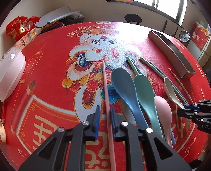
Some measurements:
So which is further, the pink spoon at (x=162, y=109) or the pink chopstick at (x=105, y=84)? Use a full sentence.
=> Out of the pink spoon at (x=162, y=109) and the pink chopstick at (x=105, y=84), the one further from the camera is the pink chopstick.
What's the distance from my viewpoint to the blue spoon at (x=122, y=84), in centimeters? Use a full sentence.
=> Relative to the camera, the blue spoon at (x=122, y=84) sits at a depth of 14.0 cm.
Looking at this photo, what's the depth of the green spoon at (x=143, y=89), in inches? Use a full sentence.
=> From where the picture was taken, the green spoon at (x=143, y=89) is about 5.3 in away.
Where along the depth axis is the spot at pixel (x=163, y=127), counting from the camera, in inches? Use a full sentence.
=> The spot at pixel (x=163, y=127) is at a depth of 3.9 in.
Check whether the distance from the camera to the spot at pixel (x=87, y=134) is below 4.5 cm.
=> No
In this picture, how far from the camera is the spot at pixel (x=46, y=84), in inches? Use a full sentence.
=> The depth of the spot at pixel (x=46, y=84) is 6.1 in.
